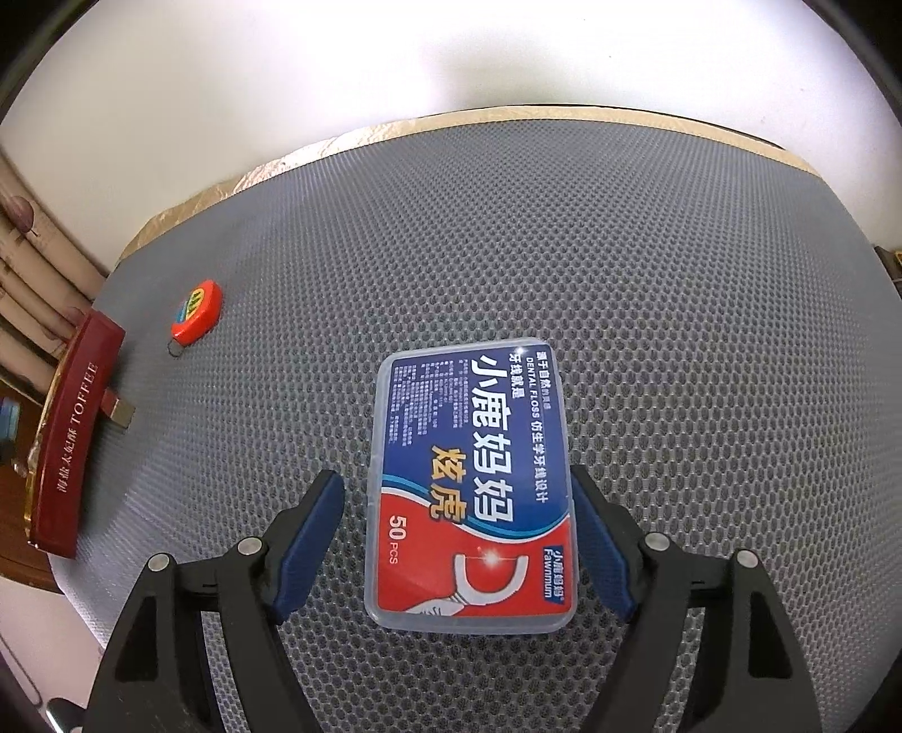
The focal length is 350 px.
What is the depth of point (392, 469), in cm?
10.4
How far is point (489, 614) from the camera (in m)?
0.079
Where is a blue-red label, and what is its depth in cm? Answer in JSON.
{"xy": [474, 499], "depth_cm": 9.5}
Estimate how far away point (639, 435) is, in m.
0.120
